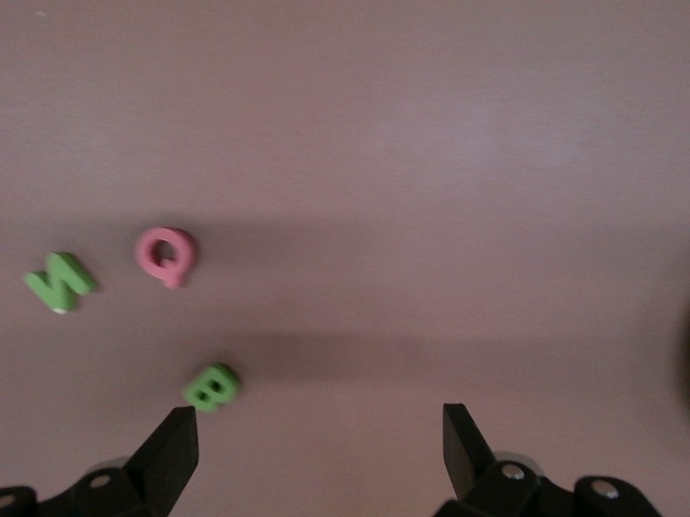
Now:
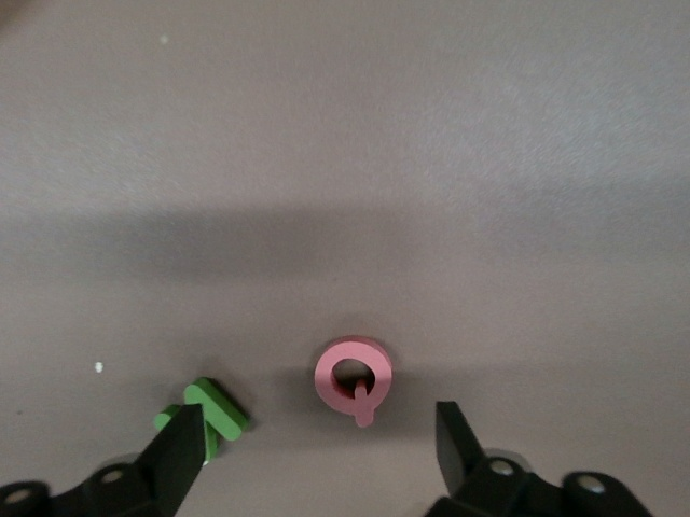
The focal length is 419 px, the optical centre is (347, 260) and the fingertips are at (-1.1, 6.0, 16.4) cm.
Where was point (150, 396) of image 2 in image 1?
[22, 261]
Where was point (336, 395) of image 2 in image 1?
[150, 264]
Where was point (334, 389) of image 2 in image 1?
[148, 259]
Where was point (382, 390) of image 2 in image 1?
[181, 262]
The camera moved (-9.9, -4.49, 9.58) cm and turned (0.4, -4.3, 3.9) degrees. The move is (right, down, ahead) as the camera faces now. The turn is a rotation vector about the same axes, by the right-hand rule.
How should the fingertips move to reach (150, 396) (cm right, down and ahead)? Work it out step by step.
Same point in image 1: (22, 261)
Lens distortion: small
With the camera's turn undone = (22, 261) rotated by (-0.4, 4.3, -3.9) degrees = (70, 284)
Parallax in y = 284 - 396 = -112 px
Pixels from centre = 284 - 260 = 24 px
Depth = (focal length · move down - pixels from centre · move ahead) / parallax = (419 · (-4.49) - 24 · 9.58) / (-112) = (-1881.31 - 229.92) / (-112) = -2111.23 / (-112) = 18.9 cm
Right of the camera = (x - centre x) · depth / focal length = (150 - 347) · 18.9 / 419 = -8.9 cm
Down from the camera = (y - centre y) · depth / focal length = (396 - 260) · 18.9 / 419 = 6.1 cm
From the fingertips = (right, down, depth) - fingertips = (-8.9, 6.1, 18.9) - (-1.1, 6.0, 16.4) = (-7.8, 0.1, 2.5) cm
If I closed now, would that point be between the fingertips? no
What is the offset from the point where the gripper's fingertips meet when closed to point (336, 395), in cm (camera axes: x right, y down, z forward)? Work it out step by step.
Same point in image 1: (150, 264)
Lens distortion: small
With the camera's turn undone = (150, 264) rotated by (-0.4, 4.3, -3.9) degrees = (188, 279)
Parallax in x = 188 - 336 = -148 px
Pixels from centre = 188 - 347 = -159 px
Depth = (focal length · move right - pixels from centre · move ahead) / parallax = (419 · (-9.9) - (-159) · 9.58) / (-148) = (-4148.1 - (-1523.22)) / (-148) = -2624.88 / (-148) = 17.7 cm
Right of the camera = (x - centre x) · depth / focal length = (336 - 347) · 17.7 / 419 = -0.5 cm
Down from the camera = (y - centre y) · depth / focal length = (395 - 260) · 17.7 / 419 = 5.7 cm
From the fingertips = (right, down, depth) - fingertips = (-0.5, 5.7, 17.7) - (-1.1, 6.0, 16.4) = (0.6, -0.3, 1.3) cm
If I closed now, would that point be between the fingertips? maybe
